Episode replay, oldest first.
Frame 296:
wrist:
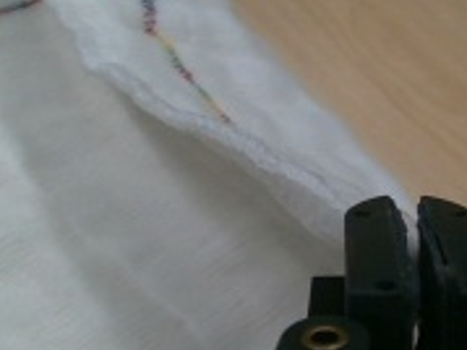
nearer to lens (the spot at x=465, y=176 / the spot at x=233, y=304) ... spot at x=233, y=304
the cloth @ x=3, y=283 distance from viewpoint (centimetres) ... 18.5
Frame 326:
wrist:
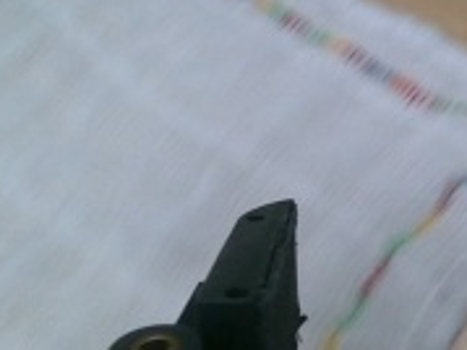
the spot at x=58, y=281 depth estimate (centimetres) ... 16.7
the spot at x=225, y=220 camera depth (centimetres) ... 17.3
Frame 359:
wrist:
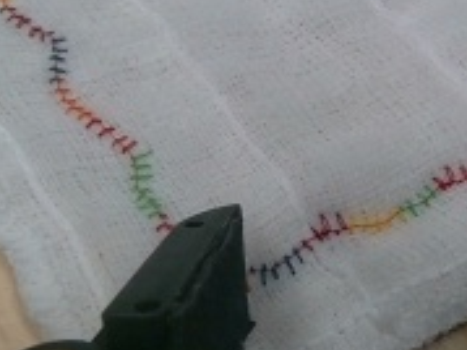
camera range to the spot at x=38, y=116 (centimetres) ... 13.1
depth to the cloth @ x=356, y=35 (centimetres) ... 13.7
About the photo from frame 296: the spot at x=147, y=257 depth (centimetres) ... 19.1
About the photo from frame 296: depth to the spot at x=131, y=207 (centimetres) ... 20.2
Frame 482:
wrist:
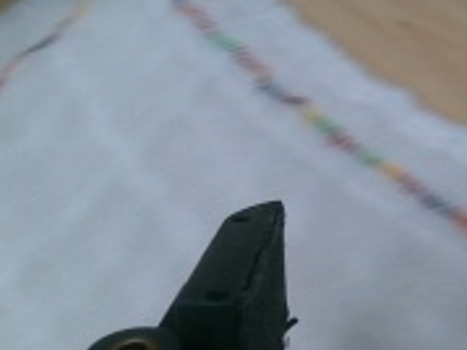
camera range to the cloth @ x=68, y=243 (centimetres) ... 18.3
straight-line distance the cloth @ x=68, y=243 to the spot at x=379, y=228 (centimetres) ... 9.3
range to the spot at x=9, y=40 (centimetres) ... 24.4
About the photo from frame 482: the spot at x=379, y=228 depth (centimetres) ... 16.7
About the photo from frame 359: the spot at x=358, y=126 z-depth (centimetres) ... 12.6
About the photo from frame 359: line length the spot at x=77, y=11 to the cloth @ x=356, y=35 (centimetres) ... 6.5
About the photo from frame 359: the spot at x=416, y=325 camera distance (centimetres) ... 10.6
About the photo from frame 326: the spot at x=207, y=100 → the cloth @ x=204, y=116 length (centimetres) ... 0.7
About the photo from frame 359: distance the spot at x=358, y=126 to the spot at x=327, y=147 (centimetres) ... 0.9
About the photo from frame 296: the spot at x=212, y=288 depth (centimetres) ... 18.5
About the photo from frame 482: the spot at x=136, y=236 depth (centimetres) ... 18.0
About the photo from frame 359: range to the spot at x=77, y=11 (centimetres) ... 14.3
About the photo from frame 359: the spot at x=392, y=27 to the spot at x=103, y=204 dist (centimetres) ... 7.9
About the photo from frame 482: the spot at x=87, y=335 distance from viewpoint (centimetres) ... 16.4
